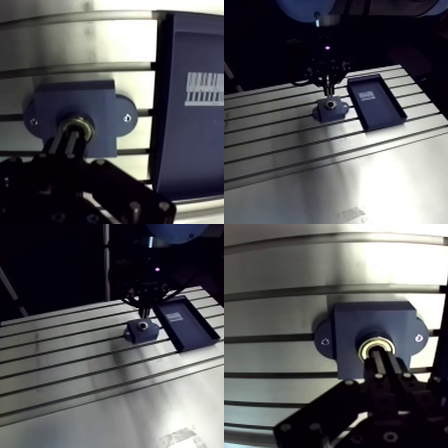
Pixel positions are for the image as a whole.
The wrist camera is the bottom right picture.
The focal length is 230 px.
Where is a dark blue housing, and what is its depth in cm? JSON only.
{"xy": [347, 322], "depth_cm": 20.4}
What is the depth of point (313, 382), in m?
0.267
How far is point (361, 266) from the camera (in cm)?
20.4
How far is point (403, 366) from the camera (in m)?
0.159
